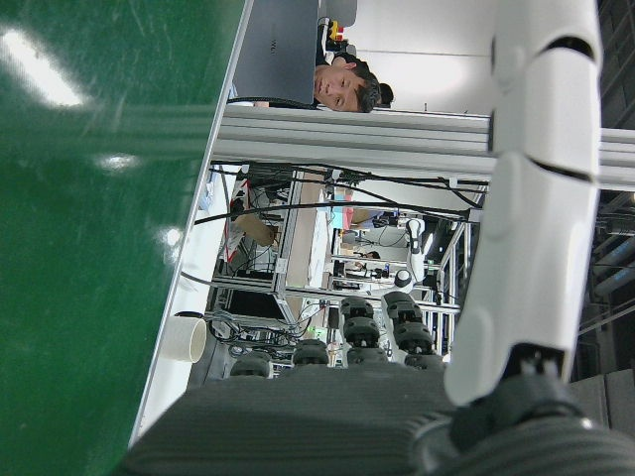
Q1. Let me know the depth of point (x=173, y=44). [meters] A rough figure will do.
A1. around 0.26m

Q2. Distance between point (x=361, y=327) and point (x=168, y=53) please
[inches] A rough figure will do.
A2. around 7in

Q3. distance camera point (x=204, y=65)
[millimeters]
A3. around 319mm

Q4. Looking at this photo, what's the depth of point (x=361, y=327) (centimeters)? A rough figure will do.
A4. around 21cm

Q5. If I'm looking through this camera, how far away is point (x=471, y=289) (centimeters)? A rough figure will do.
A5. around 8cm

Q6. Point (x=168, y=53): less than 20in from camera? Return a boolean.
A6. true

